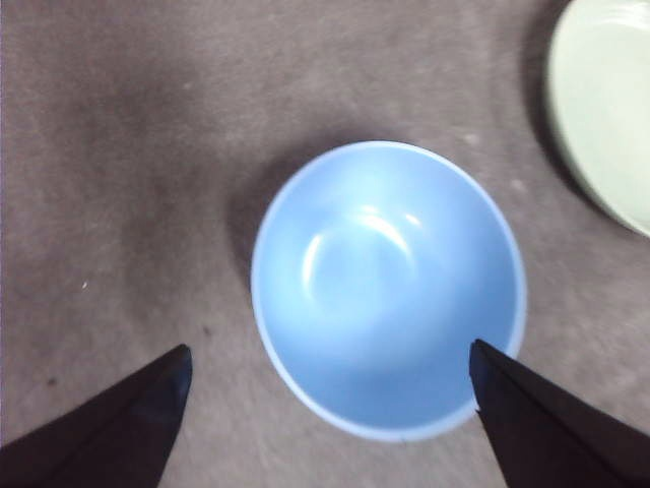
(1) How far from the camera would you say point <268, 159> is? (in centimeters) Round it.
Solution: Roughly 27cm from the viewpoint.
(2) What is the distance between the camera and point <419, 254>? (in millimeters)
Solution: Point <419, 254> sits about 266mm away.
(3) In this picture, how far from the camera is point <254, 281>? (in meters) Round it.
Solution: Maybe 0.20m.
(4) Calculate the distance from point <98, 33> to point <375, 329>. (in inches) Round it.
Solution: ~9in
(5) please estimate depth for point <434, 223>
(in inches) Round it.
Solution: 10in, roughly.
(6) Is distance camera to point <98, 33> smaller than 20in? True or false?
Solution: True.
